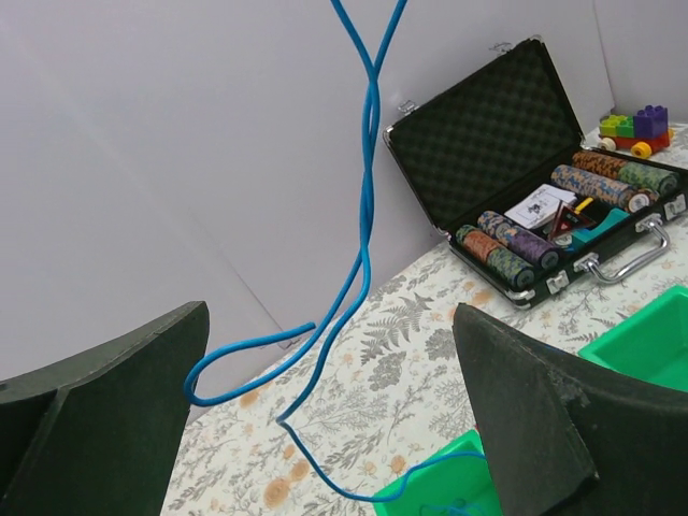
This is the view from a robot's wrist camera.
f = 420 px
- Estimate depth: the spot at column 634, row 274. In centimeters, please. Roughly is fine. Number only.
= 53
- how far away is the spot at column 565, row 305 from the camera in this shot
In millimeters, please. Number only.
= 544
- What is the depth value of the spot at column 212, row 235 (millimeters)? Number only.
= 670
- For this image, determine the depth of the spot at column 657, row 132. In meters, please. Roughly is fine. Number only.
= 0.65
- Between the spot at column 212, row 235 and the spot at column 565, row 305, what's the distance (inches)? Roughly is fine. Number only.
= 20
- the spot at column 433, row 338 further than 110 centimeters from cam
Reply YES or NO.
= NO
